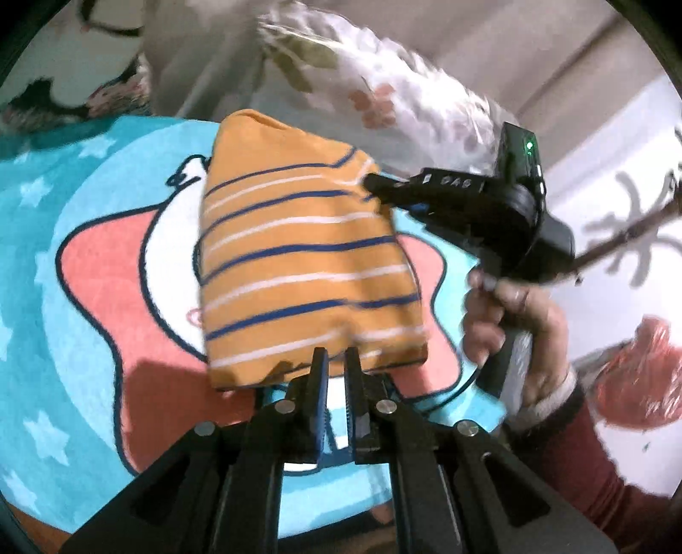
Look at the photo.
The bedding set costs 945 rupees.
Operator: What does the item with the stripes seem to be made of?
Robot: It seems to be made of soft fabric.
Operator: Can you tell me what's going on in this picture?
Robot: A folded orange cloth with blue and white stripes lies on a turquoise bedspread with a cartoon print, while a person's hand holds a black device on the right and two black gripper fingers reach in from below.
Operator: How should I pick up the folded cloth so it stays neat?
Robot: Grip it gently, keeping the layers together.
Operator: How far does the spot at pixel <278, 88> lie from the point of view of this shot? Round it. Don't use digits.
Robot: twenty-seven centimetres
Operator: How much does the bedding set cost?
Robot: 945 rupees
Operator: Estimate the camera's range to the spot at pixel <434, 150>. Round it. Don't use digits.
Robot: thirty-nine centimetres
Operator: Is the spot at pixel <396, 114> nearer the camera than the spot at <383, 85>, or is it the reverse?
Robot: the spot at <383, 85>
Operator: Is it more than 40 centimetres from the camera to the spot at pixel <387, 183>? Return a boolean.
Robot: false
